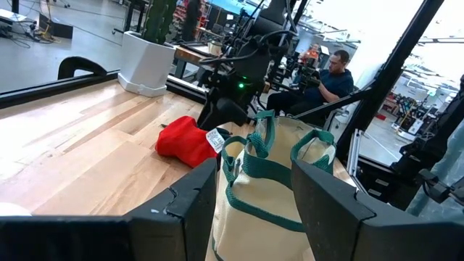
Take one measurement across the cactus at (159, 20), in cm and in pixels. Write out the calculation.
Actual size ≈ 5.7 cm
Edge pixels: (147, 17), (170, 23)
Size in the image = √((170 - 147)² + (23 - 17)²) = 24 px
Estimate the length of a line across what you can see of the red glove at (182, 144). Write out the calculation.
Actual size ≈ 8.7 cm
Edge pixels: (161, 155), (207, 132)
Size in the image = √((207 - 161)² + (155 - 132)²) = 51 px
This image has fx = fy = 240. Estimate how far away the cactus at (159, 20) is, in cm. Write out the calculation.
Distance = focal length · actual size / size in the image = 240 · 5.7 / 24 = 57.0 cm
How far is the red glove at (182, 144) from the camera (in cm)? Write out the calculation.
Distance = focal length · actual size / size in the image = 240 · 8.7 / 51 = 40.9 cm
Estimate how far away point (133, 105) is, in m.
0.562
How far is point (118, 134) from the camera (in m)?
0.429
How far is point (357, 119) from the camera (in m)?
0.735
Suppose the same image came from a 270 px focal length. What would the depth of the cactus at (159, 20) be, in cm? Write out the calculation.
Distance = focal length · actual size / size in the image = 270 · 5.7 / 24 = 64.1 cm
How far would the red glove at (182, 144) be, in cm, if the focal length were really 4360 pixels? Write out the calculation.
Distance = focal length · actual size / size in the image = 4360 · 8.7 / 51 = 743.8 cm
